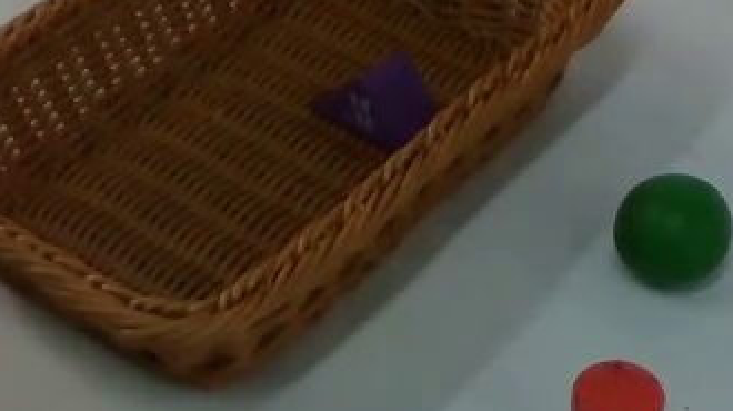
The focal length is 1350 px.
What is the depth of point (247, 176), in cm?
58.2
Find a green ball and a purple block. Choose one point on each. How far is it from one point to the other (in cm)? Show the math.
Green ball: at (674, 218), depth ≈ 51.1 cm
Purple block: at (387, 103), depth ≈ 57.6 cm
Difference in the image plane ≈ 12.0 cm
Depth difference = 57.6 - 51.1 = 6.5 cm
Straight-line distance = sqrt(difference in the image plane^2 + depth difference^2) = sqrt(12.0^2 + 6.5^2) = 13.6 cm
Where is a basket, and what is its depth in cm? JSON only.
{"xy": [125, 152], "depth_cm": 59.6}
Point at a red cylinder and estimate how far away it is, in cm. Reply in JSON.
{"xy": [620, 401], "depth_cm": 42.1}
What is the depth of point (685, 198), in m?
0.51
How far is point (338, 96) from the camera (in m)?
0.58
